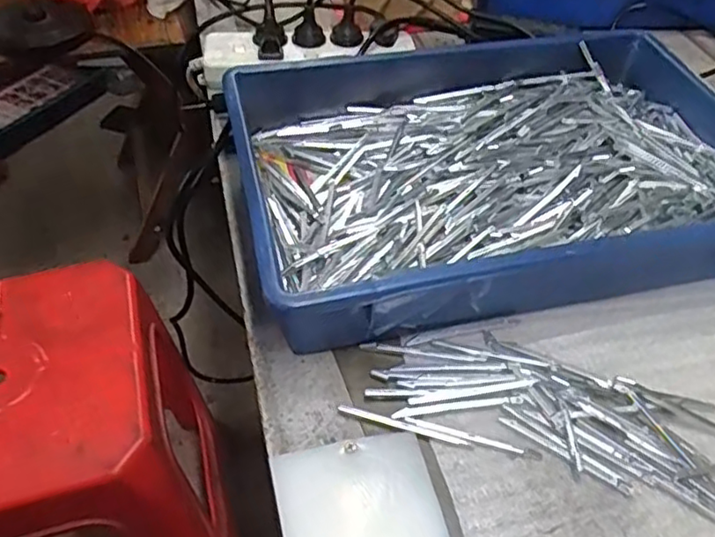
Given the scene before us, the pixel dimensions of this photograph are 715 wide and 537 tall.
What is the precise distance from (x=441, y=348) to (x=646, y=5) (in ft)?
1.736

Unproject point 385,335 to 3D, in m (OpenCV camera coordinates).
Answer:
(0.020, 0.049, 0.468)

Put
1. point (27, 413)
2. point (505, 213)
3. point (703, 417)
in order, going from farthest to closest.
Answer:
point (27, 413)
point (505, 213)
point (703, 417)

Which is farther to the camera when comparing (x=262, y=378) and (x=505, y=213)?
(x=505, y=213)

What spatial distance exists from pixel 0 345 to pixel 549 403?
53.6 centimetres

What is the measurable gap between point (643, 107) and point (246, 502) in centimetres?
68.3

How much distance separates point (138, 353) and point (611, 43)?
1.857ft

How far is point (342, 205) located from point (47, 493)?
351mm

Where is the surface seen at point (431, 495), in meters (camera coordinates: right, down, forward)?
(0.045, 0.137, 0.389)

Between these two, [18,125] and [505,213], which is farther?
[18,125]

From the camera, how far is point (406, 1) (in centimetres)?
74.6

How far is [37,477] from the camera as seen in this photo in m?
0.564

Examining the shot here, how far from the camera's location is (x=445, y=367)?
0.450 metres

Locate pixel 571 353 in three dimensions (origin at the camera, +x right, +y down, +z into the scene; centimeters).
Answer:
(15.3, 6.1, 45.9)

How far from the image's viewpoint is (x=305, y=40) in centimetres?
67.3

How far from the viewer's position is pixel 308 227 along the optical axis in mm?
509

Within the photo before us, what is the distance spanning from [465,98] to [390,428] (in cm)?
34.0

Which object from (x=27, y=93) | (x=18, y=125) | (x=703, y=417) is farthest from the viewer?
(x=27, y=93)

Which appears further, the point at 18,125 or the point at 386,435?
the point at 18,125

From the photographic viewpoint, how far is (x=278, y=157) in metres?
0.590

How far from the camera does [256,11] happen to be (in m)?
0.744

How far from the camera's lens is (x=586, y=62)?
2.019 feet

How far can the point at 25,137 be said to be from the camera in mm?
1495
